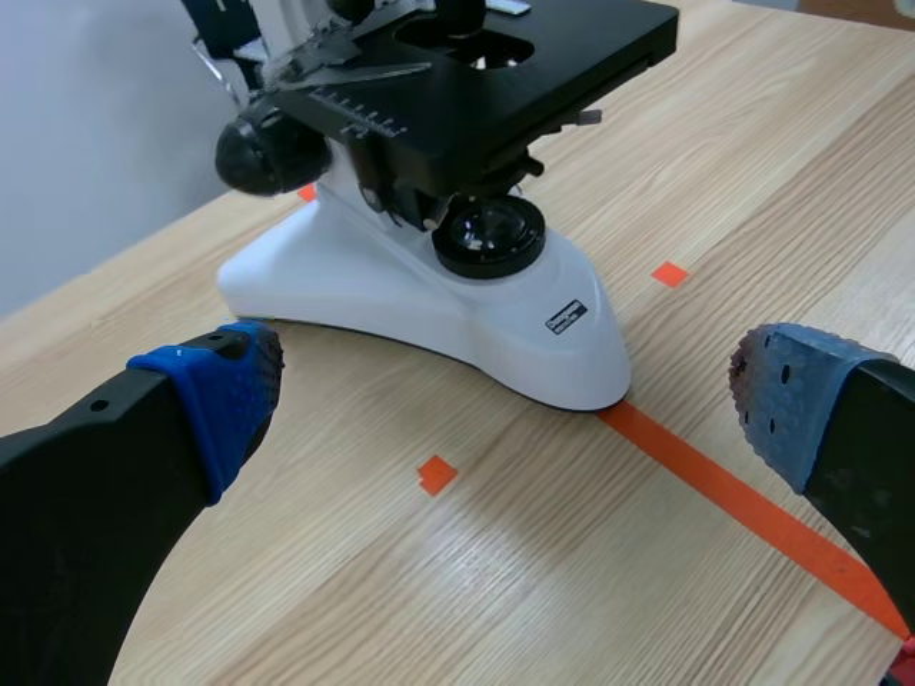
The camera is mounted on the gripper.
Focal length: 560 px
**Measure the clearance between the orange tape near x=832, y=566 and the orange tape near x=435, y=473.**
Approx. 0.089 metres.

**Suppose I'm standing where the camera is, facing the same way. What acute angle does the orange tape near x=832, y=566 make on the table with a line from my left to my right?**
Approx. 49°.

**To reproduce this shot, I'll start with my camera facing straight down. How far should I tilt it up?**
Approx. 41°.

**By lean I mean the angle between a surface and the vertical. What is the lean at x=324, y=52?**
Approx. 84°.

